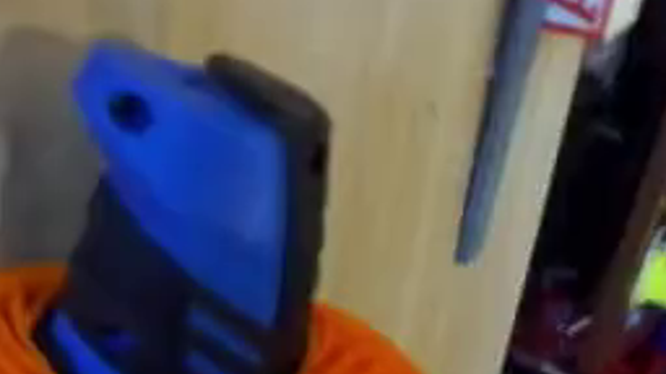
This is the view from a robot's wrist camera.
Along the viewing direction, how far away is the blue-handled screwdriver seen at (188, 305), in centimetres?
16.3 cm
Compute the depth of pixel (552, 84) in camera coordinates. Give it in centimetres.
41.9 cm
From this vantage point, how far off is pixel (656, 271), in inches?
52.0 in
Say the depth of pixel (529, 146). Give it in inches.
16.5 in
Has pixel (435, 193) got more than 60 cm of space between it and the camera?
no
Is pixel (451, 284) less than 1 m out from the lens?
yes
